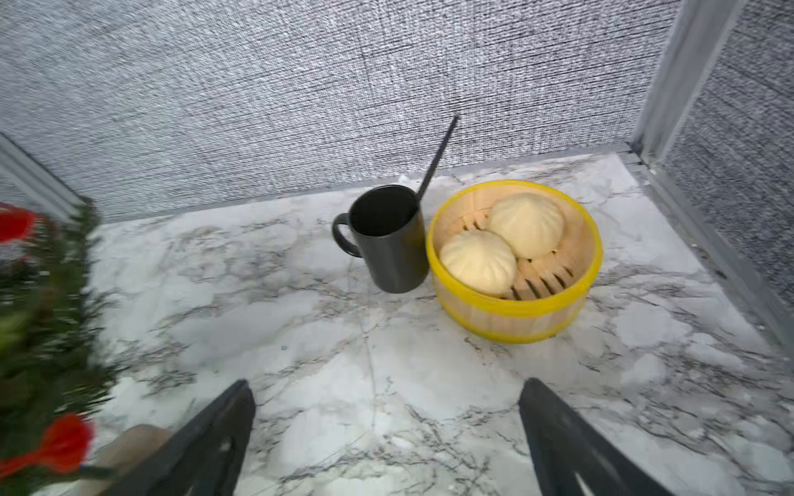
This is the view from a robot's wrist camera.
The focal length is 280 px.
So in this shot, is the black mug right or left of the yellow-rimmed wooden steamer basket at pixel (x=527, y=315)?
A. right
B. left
B.
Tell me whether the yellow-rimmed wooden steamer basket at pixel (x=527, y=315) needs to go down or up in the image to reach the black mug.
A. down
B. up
B.
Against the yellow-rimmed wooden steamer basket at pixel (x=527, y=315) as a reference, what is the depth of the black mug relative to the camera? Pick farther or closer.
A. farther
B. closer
A.
